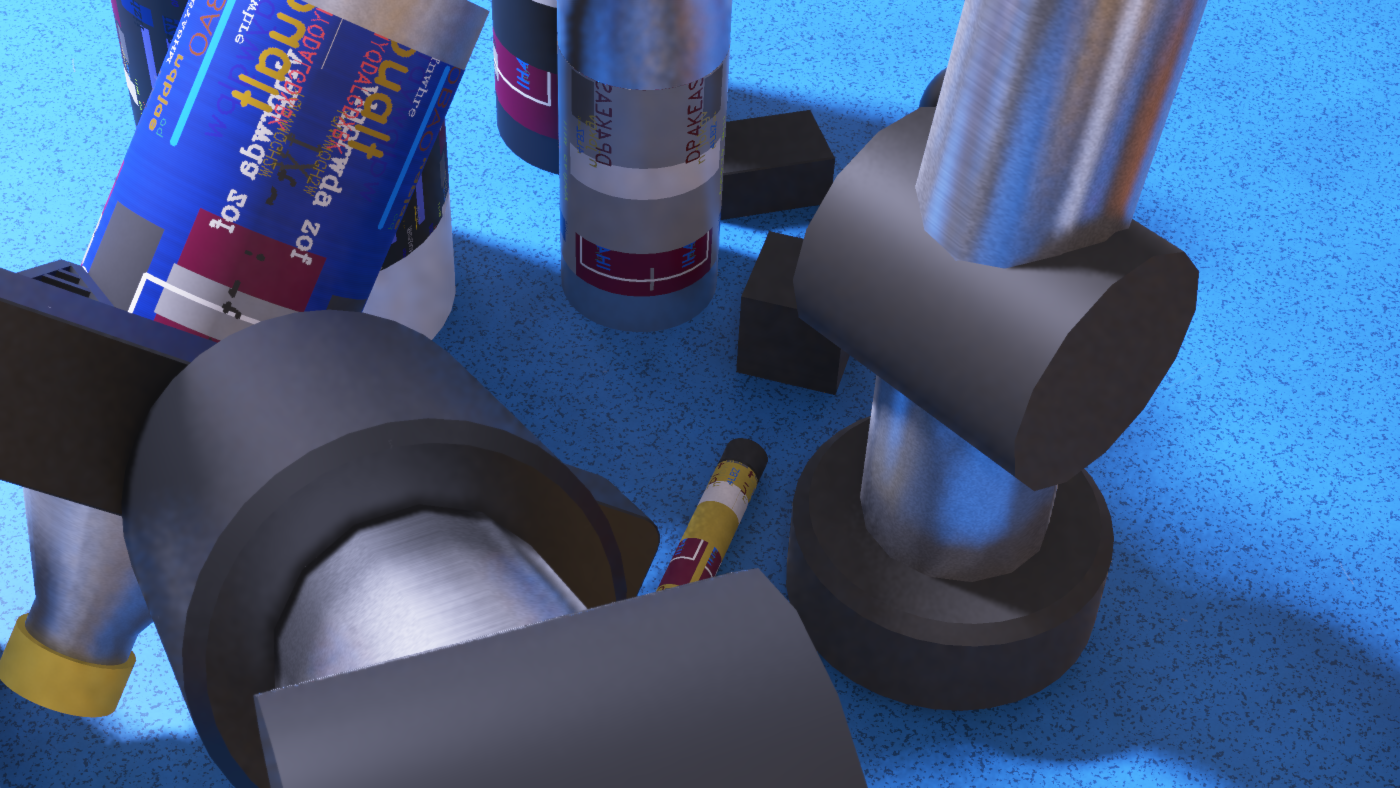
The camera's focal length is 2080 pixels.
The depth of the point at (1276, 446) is 0.619 m.
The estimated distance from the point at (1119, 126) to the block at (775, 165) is 0.242 m.
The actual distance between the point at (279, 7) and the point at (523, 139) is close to 0.241 m.
